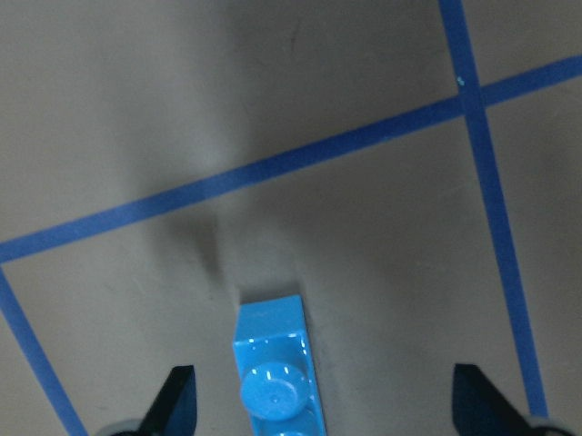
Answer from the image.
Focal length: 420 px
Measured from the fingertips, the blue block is 25 millimetres away.
